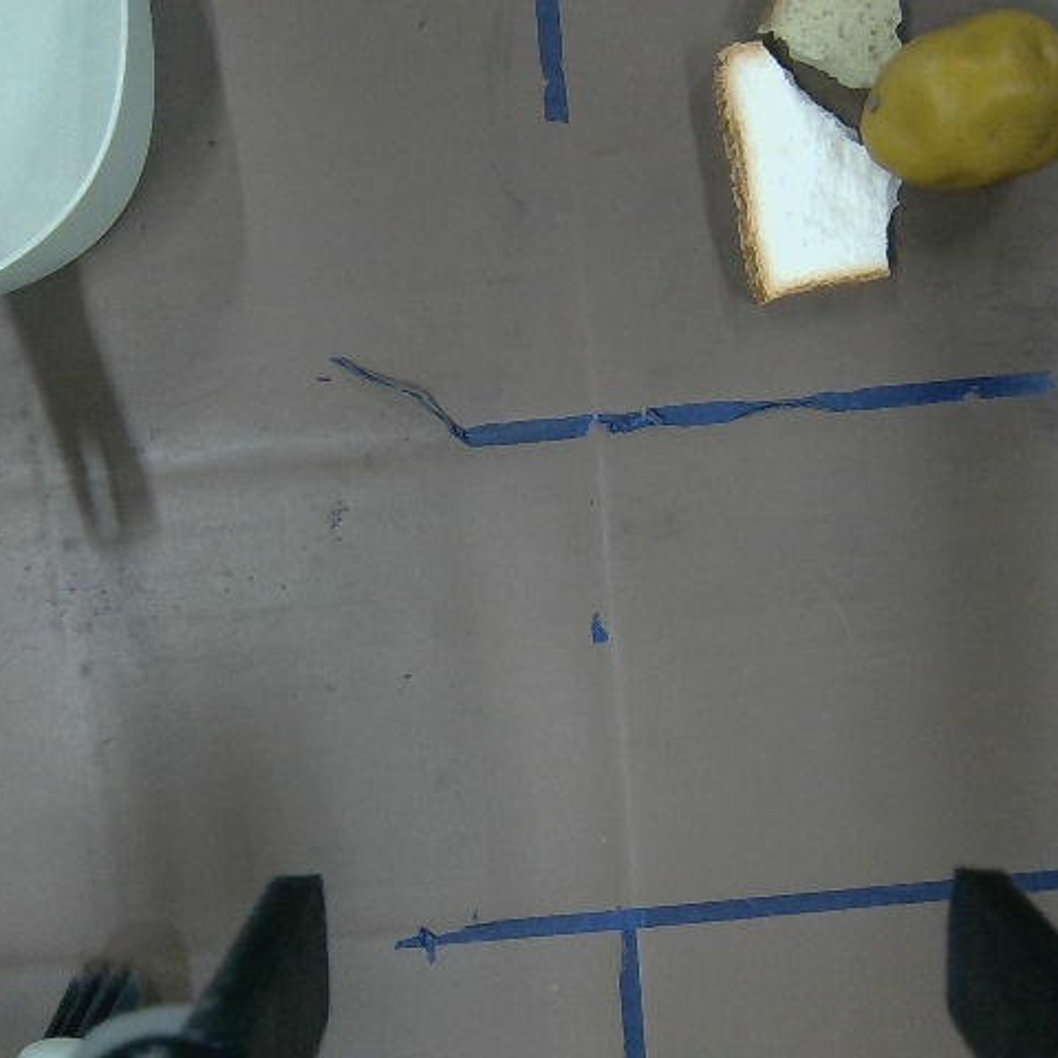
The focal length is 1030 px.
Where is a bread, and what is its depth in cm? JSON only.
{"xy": [814, 199], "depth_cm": 44.2}
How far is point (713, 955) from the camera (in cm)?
50.0
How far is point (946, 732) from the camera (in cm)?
48.7
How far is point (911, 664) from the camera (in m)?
0.483
